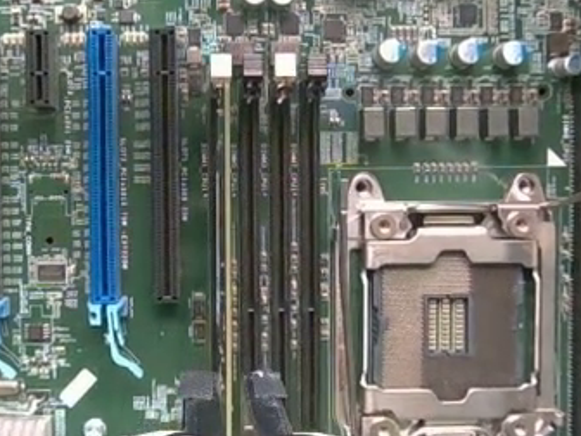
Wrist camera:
[request] Estimate the true distance between the ram at <230, 277> and the surface at <419, 78>. Use inches. Roughly is fine.
[reply] Around 4 in
[request] Report the depth value at the ram at <230, 277>. Use inches. Roughly is fine.
[reply] Around 9 in
[request] camera to the white clip at <220, 66> distance pls
Use inches. Roughly is fine.
[reply] Around 8 in
[request] In this picture, how far from the camera is the socket at <448, 310>, in inches? Roughly is fine.
[reply] Around 10 in
[request] Along the viewing direction, how far away is the surface at <274, 146>, in inches? Roughly is fine.
[reply] Around 9 in
[request] The surface at <303, 208> is how far from the camera, in inches? Roughly is fine.
[reply] Around 9 in
